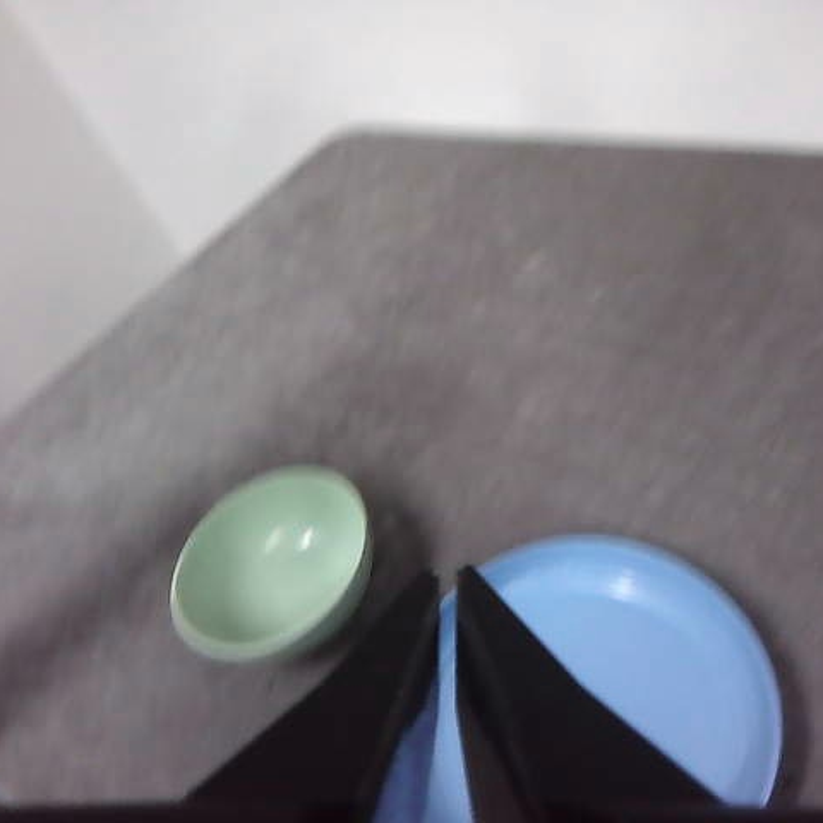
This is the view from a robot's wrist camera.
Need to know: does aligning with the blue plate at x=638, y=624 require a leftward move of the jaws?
no
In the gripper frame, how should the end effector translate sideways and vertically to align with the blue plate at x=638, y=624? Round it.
right: 11 cm, down: 21 cm
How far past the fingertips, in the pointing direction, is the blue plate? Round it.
approx. 27 cm
